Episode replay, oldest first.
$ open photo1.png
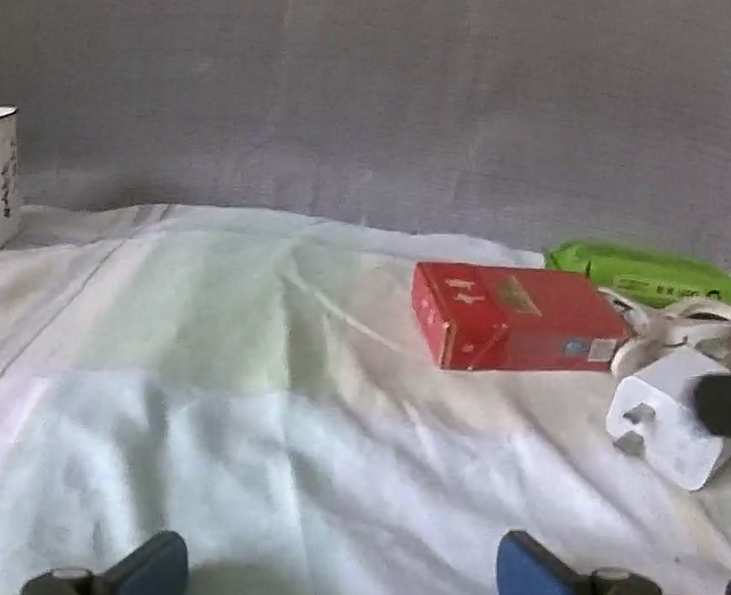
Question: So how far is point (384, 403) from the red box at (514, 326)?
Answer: approx. 6.5 centimeters

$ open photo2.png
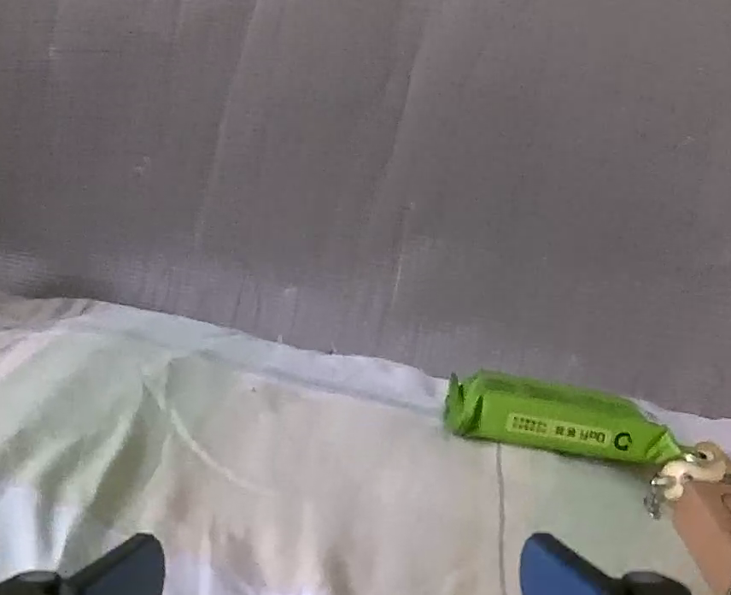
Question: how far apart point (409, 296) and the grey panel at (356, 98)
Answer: approx. 13.3 centimeters

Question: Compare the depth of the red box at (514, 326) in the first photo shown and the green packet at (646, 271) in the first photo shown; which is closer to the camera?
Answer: the red box

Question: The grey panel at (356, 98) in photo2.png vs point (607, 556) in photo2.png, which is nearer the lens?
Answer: point (607, 556) in photo2.png

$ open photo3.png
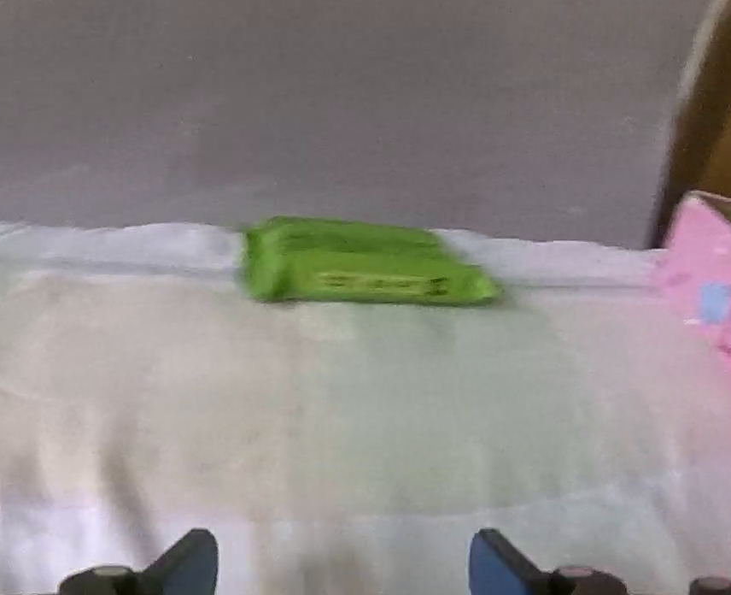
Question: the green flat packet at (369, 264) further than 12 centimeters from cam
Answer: yes

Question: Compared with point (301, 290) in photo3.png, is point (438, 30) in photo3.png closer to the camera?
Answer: no

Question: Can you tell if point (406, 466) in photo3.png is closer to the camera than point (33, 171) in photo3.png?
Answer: yes

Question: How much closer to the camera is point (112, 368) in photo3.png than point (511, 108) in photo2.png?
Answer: 15.1 centimeters

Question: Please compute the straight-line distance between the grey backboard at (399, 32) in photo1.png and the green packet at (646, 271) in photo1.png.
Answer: approx. 21.7 centimeters

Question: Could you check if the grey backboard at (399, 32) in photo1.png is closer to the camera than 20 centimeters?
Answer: no

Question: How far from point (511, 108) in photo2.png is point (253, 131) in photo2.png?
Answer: approx. 16.6 centimeters

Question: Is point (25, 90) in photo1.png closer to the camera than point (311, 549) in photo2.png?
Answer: no

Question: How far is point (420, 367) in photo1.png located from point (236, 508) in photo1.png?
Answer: approx. 10.6 centimeters

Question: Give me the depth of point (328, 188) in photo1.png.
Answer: approx. 43.7 centimeters

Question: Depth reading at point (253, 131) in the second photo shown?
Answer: approx. 40.4 centimeters

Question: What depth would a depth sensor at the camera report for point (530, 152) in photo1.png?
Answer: approx. 42.4 centimeters

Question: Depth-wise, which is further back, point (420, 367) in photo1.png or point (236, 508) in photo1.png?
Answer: point (420, 367) in photo1.png

